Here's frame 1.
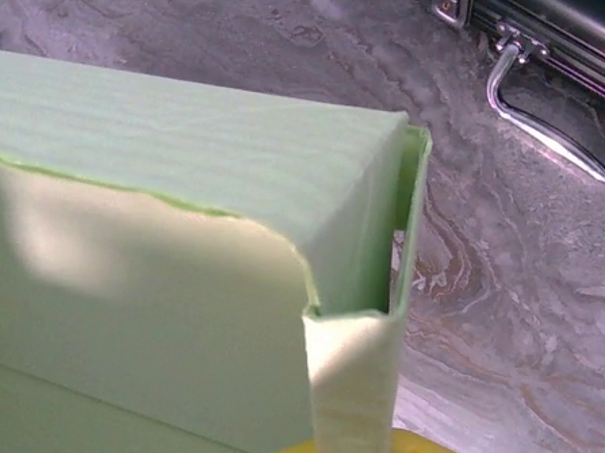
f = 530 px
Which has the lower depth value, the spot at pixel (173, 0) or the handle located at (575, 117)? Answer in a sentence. Looking at the spot at pixel (173, 0) and the handle located at (575, 117), the camera sits closer to the handle located at (575, 117).
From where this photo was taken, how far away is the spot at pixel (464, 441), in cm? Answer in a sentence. From the lens, the spot at pixel (464, 441) is about 26.6 centimetres away.
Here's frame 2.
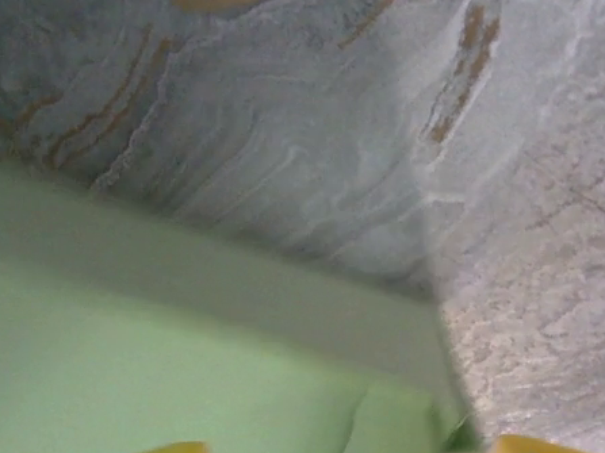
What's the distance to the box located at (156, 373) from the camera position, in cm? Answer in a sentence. The camera sees the box located at (156, 373) at a depth of 15.0 centimetres.
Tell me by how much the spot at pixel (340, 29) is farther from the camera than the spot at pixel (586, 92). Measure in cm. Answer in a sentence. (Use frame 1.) The additional distance from the camera to the spot at pixel (340, 29), beyond the spot at pixel (586, 92), is 5.1 centimetres.
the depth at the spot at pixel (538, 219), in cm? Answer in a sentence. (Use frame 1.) The distance from the camera to the spot at pixel (538, 219) is 29.3 centimetres.
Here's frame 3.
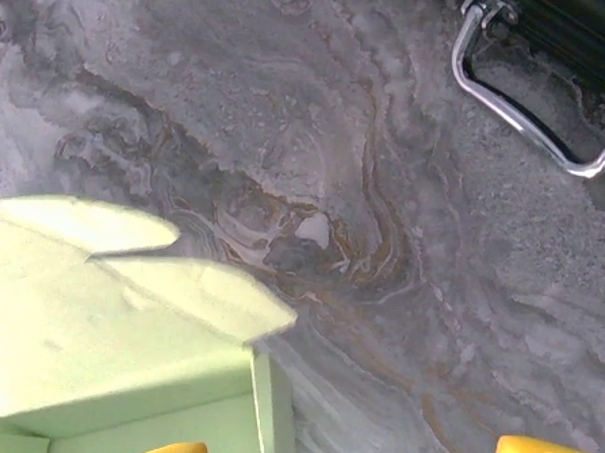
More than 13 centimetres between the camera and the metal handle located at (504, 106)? yes
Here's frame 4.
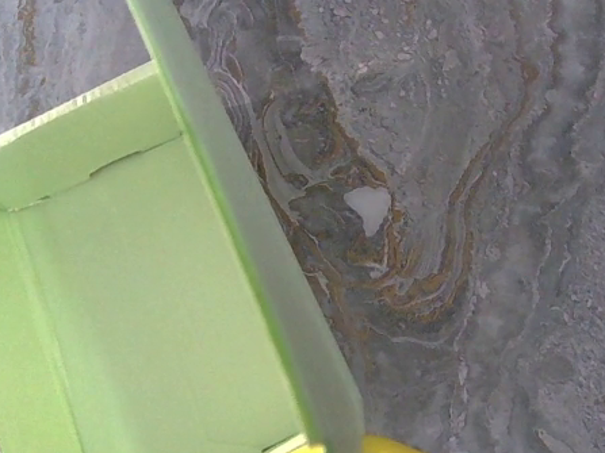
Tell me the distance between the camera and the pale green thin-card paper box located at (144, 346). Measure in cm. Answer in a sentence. The camera is separated from the pale green thin-card paper box located at (144, 346) by 21.8 centimetres.
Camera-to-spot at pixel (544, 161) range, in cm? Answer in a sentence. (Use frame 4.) The spot at pixel (544, 161) sits 21.3 centimetres from the camera.
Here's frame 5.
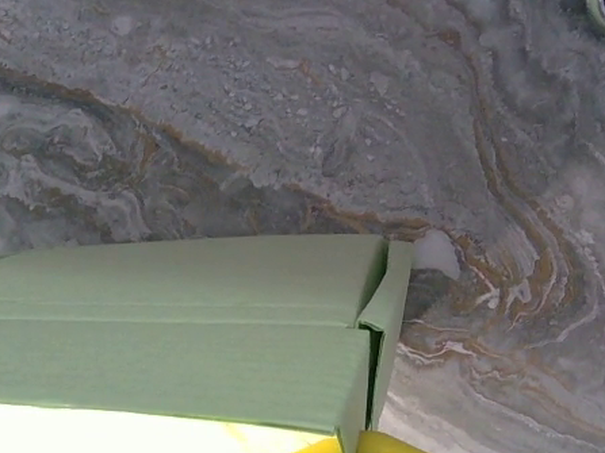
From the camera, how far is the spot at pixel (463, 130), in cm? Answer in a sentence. The spot at pixel (463, 130) has a depth from the camera of 21.1 centimetres.
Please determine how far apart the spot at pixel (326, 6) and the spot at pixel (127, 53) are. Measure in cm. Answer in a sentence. The spot at pixel (326, 6) and the spot at pixel (127, 53) sit about 9.5 centimetres from each other.
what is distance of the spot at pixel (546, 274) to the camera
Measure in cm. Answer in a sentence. The distance from the camera to the spot at pixel (546, 274) is 19.3 centimetres.
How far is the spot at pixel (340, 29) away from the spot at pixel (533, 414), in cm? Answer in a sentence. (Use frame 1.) A straight line from the spot at pixel (340, 29) to the spot at pixel (533, 414) would be 26.7 centimetres long.
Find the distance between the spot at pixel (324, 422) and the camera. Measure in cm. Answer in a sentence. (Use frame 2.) The camera is separated from the spot at pixel (324, 422) by 14.7 centimetres.
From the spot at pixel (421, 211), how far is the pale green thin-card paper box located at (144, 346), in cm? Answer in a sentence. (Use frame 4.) The spot at pixel (421, 211) and the pale green thin-card paper box located at (144, 346) are 12.7 centimetres apart.
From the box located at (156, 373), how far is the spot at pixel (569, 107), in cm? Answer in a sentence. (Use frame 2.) The spot at pixel (569, 107) lies at a distance from the box located at (156, 373) of about 12.4 centimetres.
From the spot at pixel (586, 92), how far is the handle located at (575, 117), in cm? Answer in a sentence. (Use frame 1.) The actual distance between the spot at pixel (586, 92) and the handle located at (575, 117) is close to 1.7 centimetres.
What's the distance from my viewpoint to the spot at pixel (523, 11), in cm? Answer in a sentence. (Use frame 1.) The distance between the camera and the spot at pixel (523, 11) comes out to 28.3 centimetres.
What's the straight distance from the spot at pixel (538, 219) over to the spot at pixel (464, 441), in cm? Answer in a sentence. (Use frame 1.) Taking depth into account, the spot at pixel (538, 219) and the spot at pixel (464, 441) are 13.0 centimetres apart.
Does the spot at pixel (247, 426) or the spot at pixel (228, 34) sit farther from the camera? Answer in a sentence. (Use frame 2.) Of the two, the spot at pixel (247, 426) and the spot at pixel (228, 34), the farther is the spot at pixel (247, 426).
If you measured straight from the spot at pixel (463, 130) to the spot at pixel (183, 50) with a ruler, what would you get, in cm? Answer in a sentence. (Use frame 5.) The spot at pixel (183, 50) lies at a distance from the spot at pixel (463, 130) of about 13.1 centimetres.
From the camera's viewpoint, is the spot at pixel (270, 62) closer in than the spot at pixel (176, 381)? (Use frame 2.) yes
